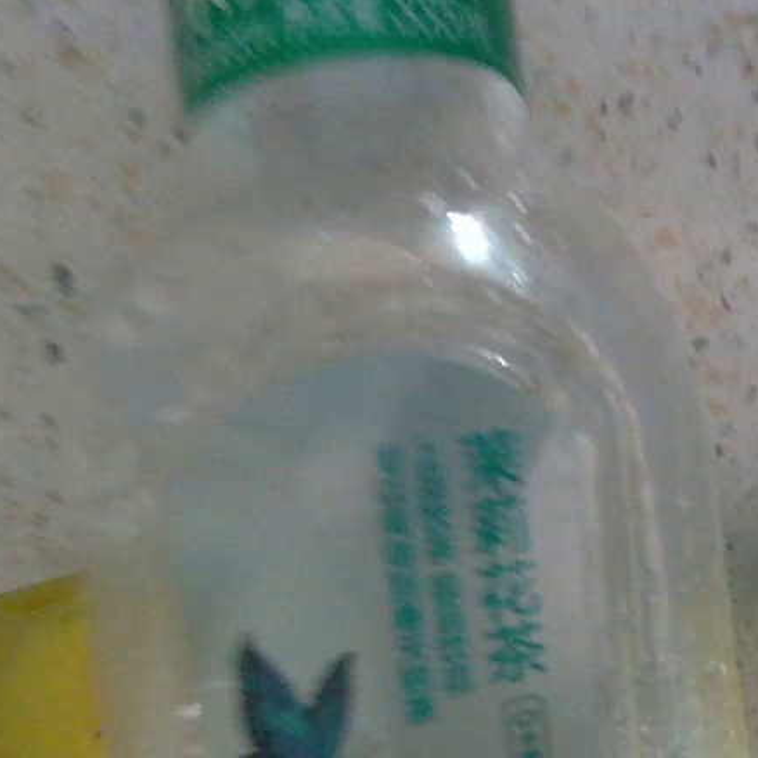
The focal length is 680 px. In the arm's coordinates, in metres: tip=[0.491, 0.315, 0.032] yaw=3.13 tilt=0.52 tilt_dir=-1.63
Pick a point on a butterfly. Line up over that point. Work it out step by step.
Butterfly: at (284, 727)
Where the gripper would land: (470, 573)
Offset right in the picture ≈ -0.023 m
Offset up in the picture ≈ -0.010 m
Picture right, in the arm's axes = (cos(yaw), sin(yaw)) = (cos(3.13), sin(3.13)) = (-1.000, 0.012)
Picture up, in the arm's axes = (-sin(yaw), cos(yaw)) = (-0.012, -1.000)
Move = offset right * picture right + offset up * picture up = -0.023 * (-1.000, 0.012) + (-0.010) * (-0.012, -1.000) = (0.023, 0.010) m
New position = tip + move = (0.491, 0.315) + (0.023, 0.010) = (0.514, 0.325) m
Length of the move = sqrt(0.023^2 + 0.010^2) = 0.025 m
Lined up before moving (within 0.02 m)? 0.025 >= 0.02, so no
